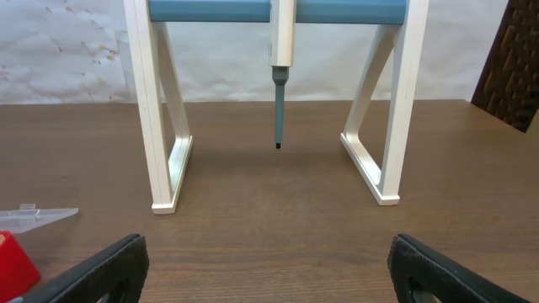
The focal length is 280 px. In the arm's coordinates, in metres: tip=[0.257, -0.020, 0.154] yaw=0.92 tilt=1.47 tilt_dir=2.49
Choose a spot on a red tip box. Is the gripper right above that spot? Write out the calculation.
Red tip box: at (19, 273)
Where the gripper would land: below the picture
Error right in the picture ≈ -0.214 m
Error up in the picture ≈ 0.068 m
Picture right, in the arm's axes = (cos(yaw), sin(yaw)) = (cos(0.92), sin(0.92)) = (0.606, 0.796)
Picture up, in the arm's axes = (-sin(yaw), cos(yaw)) = (-0.796, 0.606)
Move = error right · picture right + error up · picture up = -0.214 · (0.606, 0.796) + 0.068 · (-0.796, 0.606) = (-0.184, -0.129) m
Target = tip + move = (0.257, -0.020) + (-0.184, -0.129) = (0.073, -0.149) m
Length of the move = √((-0.184)² + (-0.129)²) = 0.225 m
Lined up (within 0.02 m)? 0.225 ≥ 0.02, so no
